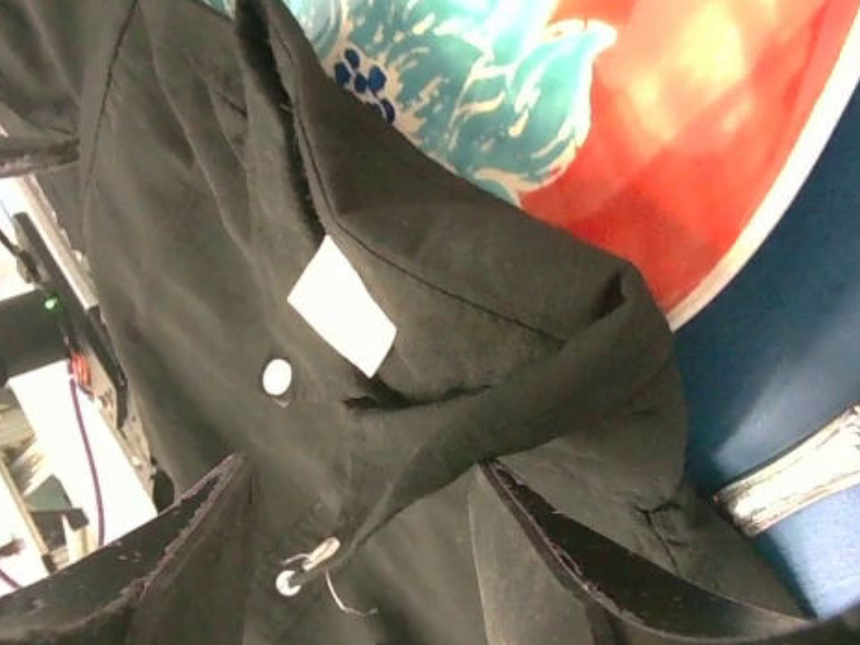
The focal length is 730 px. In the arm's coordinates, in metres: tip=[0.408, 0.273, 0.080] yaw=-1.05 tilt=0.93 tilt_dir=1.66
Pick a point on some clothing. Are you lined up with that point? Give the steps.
Clothing: pixel (227, 158)
Where the gripper would land, going straight down: (564, 369)
Offset right in the image ≈ -0.119 m
Offset up in the image ≈ 0.036 m
Image right, in the arm's axes = (cos(yaw), sin(yaw)) = (cos(-1.05), sin(-1.05)) = (0.498, -0.867)
Image up, in the arm's axes = (-sin(yaw), cos(yaw)) = (0.867, 0.498)
Move = offset right · image right + offset up · image up = -0.119 · (0.498, -0.867) + 0.036 · (0.867, 0.498) = (-0.028, 0.121) m
Goal = tip + move = (0.408, 0.273) + (-0.028, 0.121) = (0.380, 0.394) m
Distance to move = √((-0.028)² + 0.121²) = 0.124 m
Lined up (within 0.02 m)? 0.124 ≥ 0.02, so no
